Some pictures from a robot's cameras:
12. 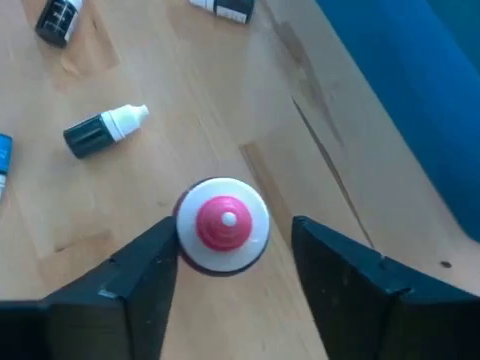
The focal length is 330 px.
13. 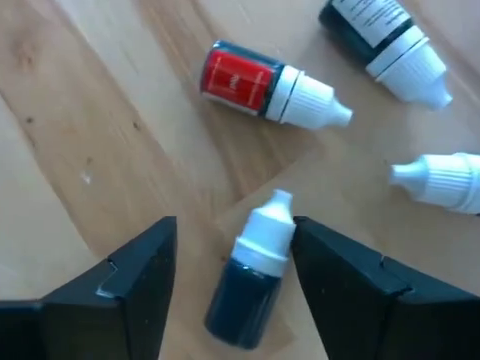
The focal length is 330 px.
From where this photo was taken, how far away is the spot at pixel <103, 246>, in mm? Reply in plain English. The spot at pixel <103, 246> sits about 110 mm away.
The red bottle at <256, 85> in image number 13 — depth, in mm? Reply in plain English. Its depth is about 92 mm.
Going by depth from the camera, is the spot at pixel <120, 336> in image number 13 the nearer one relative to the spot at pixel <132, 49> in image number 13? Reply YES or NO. YES
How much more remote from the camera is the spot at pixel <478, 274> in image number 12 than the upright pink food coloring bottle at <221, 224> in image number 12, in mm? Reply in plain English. The spot at pixel <478, 274> in image number 12 sits 105 mm further back.
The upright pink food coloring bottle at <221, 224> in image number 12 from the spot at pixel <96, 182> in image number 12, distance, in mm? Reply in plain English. The distance is about 121 mm.
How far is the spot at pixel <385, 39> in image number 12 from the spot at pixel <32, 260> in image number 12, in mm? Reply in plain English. Estimated: 226 mm.
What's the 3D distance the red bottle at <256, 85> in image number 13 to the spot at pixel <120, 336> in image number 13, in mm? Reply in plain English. It comes to 70 mm.
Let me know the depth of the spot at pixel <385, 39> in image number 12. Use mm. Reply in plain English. Around 176 mm.
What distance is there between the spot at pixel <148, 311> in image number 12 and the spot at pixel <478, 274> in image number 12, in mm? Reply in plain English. About 201 mm.
